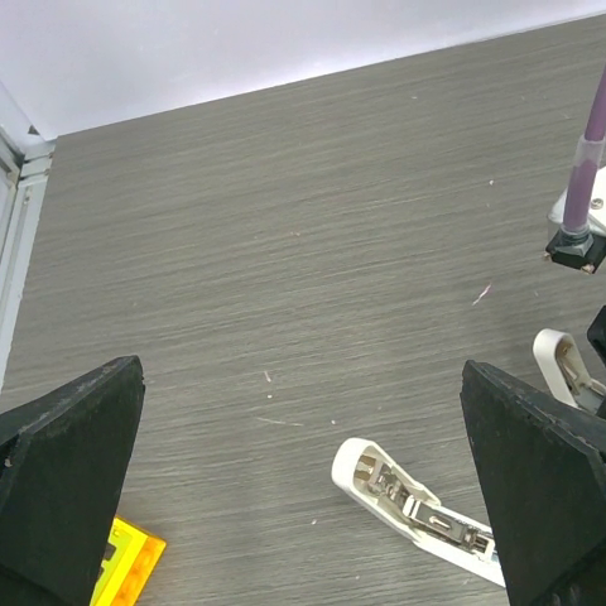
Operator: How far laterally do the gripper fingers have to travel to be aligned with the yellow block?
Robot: Left by 0.113 m.
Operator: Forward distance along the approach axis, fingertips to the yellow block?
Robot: 0.023 m.
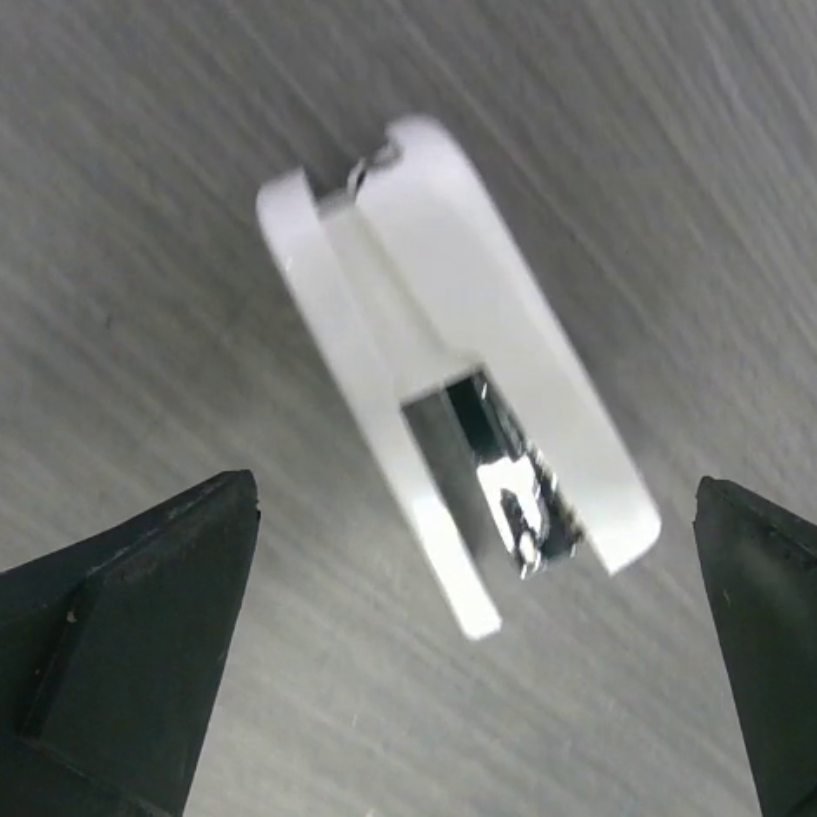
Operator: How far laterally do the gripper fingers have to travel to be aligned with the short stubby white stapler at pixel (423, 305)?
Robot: Left by 0.008 m.
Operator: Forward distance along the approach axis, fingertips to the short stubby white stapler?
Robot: 0.018 m.
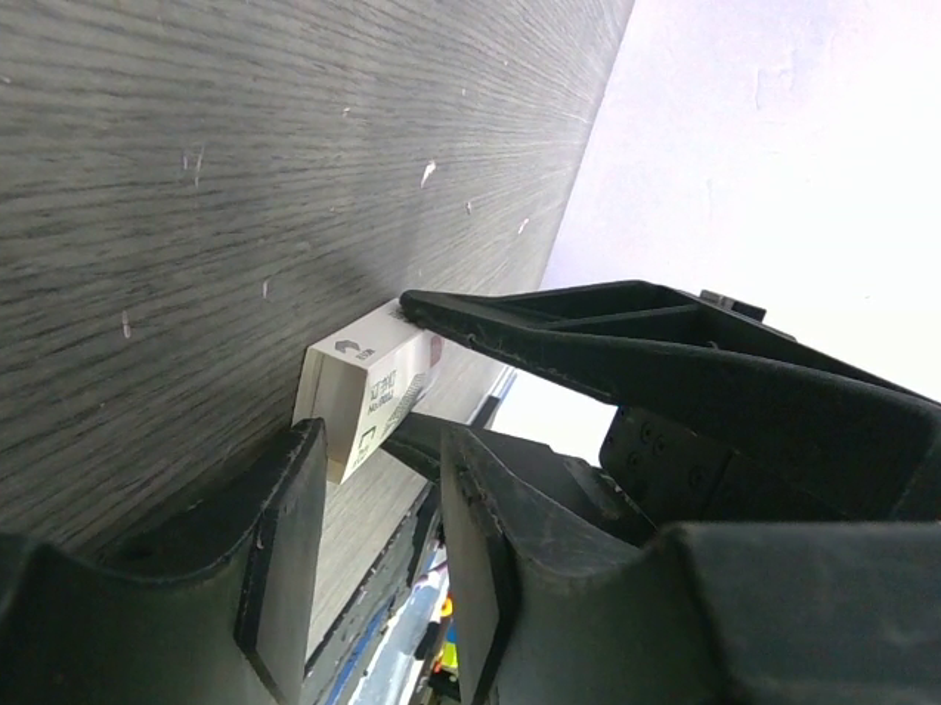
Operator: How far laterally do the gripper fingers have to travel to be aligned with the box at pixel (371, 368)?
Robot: Left by 0.001 m.
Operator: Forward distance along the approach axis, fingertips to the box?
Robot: 0.007 m.
